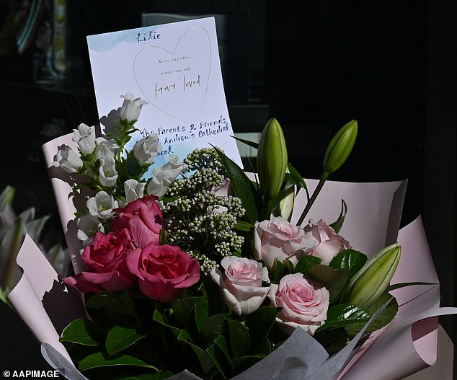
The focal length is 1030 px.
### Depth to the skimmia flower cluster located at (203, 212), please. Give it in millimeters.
938 millimeters.

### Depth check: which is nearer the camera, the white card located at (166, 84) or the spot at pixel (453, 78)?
The white card located at (166, 84).

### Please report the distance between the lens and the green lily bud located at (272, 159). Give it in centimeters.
99.4 centimeters.

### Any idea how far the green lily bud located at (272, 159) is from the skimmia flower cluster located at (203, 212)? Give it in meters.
0.099 meters.

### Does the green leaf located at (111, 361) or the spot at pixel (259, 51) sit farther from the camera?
The spot at pixel (259, 51).

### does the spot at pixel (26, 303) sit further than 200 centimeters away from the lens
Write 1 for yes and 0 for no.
0

